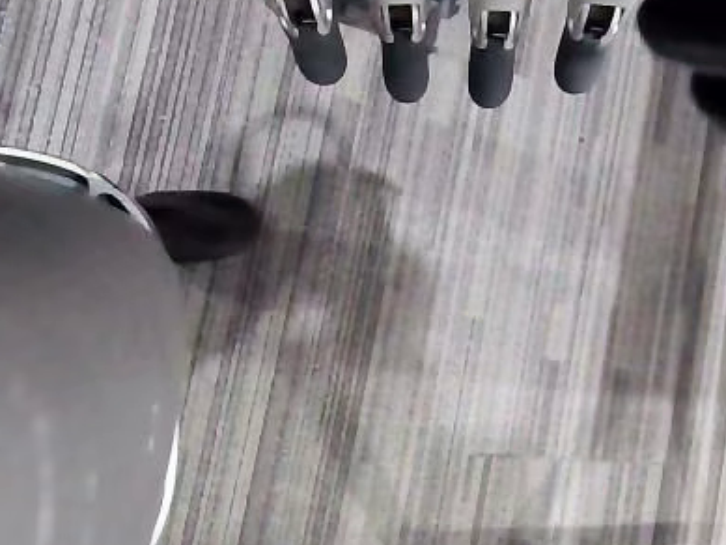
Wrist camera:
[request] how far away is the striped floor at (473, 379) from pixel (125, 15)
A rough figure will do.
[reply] Pixel (125, 15) and the striped floor at (473, 379) are 0.51 m apart.
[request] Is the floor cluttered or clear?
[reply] Clear
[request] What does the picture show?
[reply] Robot fingers with dark tips and a smooth grey rounded part are seen above a grey striped floor with blurry shadows on it.
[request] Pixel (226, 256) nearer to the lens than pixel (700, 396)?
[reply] yes
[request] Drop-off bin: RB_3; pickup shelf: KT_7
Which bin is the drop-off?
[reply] The drop-off bin is RB_3.
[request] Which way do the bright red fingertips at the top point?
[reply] They're dark grey, not red, and point downward.
